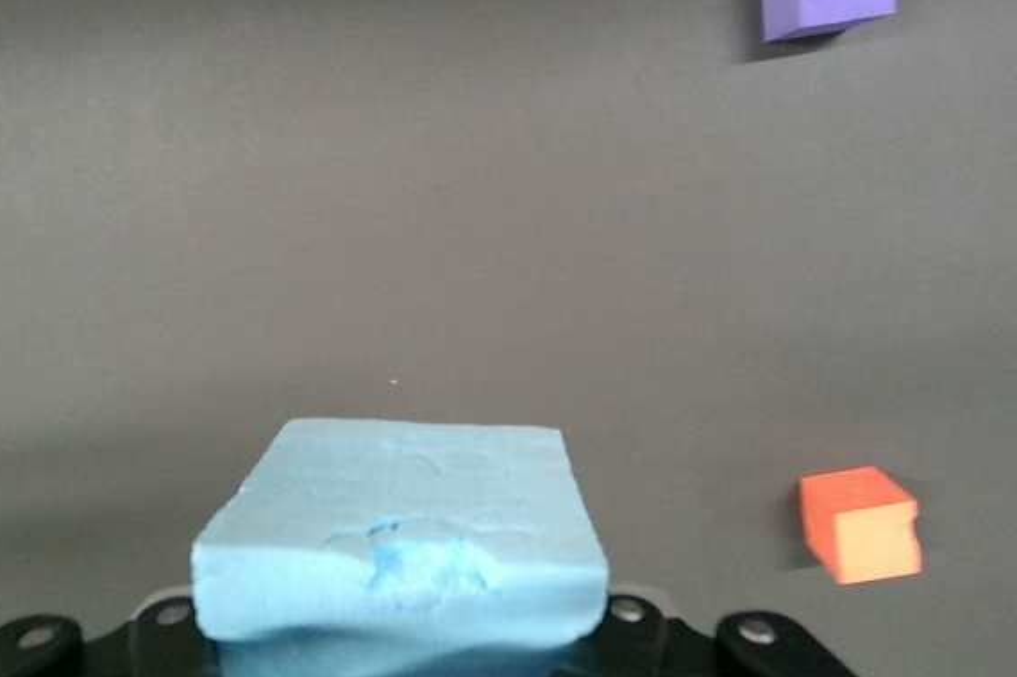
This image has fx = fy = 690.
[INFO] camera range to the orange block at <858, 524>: 52 centimetres
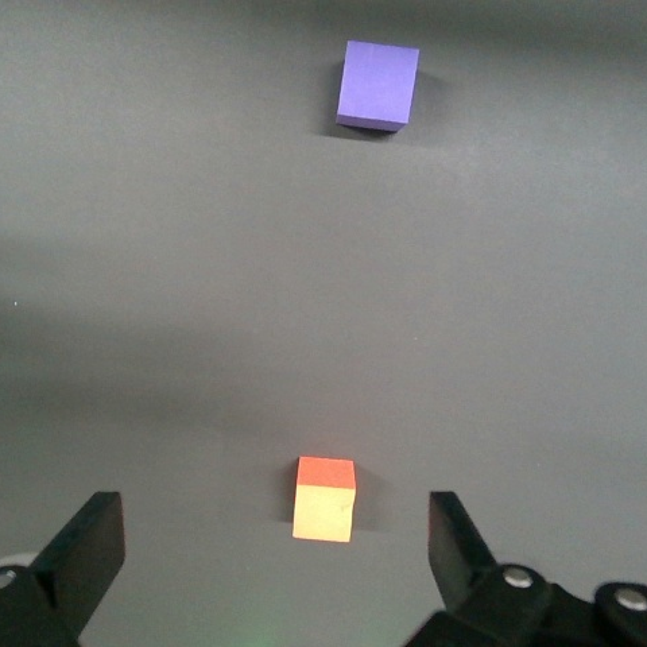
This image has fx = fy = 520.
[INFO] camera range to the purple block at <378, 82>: 44 centimetres
